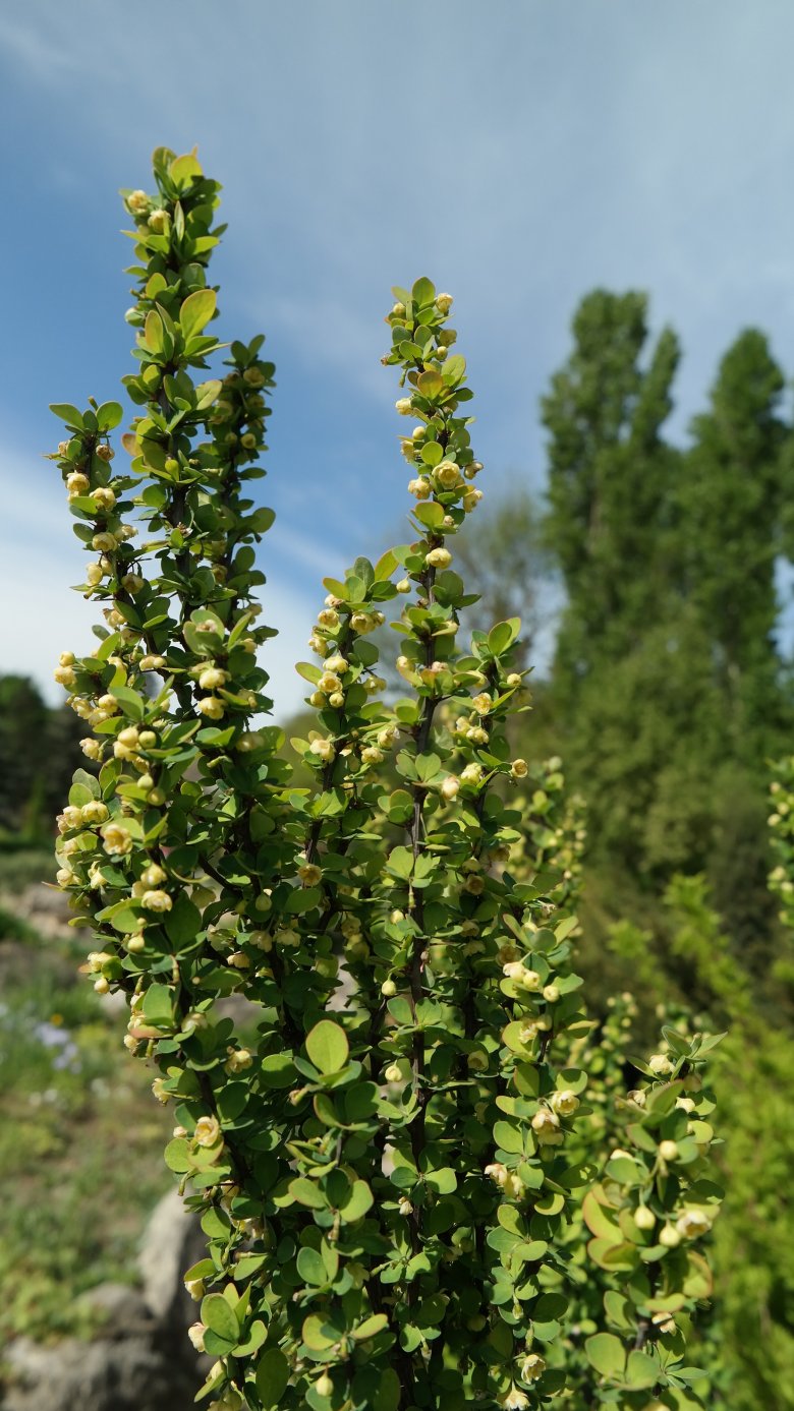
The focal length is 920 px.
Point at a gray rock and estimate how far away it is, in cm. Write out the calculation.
Location: (170, 1261)
Endpoints: (168, 1328), (173, 1189)
Apparent size = sqrt((173 - 168)**2 + (1328 - 1189)**2) = 139 px
Actual size ~ 25.0 cm
Depth = focal length * actual size / apparent size = 920 * 25.0 / 139 = 165.5 cm
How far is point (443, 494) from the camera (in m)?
0.80
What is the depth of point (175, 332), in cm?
77.9
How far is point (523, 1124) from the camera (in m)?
0.76
